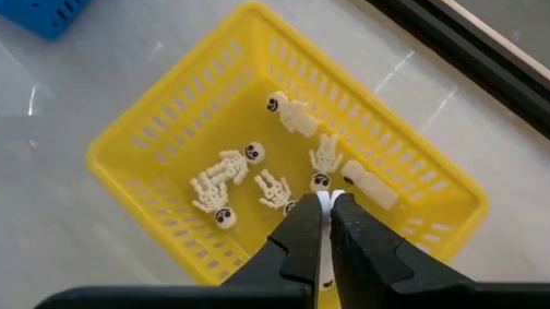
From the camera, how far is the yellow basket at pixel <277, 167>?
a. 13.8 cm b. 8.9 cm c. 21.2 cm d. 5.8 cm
c.
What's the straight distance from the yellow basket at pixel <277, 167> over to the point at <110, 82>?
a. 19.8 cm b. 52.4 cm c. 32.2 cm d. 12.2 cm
d.
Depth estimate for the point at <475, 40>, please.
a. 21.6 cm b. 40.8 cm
a.
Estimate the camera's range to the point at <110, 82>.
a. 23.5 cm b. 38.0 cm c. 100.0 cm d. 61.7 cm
a.
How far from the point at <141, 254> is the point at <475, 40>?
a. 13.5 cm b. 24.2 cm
b.
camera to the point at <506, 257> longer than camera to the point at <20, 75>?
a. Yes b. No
b.
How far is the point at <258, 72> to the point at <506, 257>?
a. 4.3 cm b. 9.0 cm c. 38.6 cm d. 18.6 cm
d.
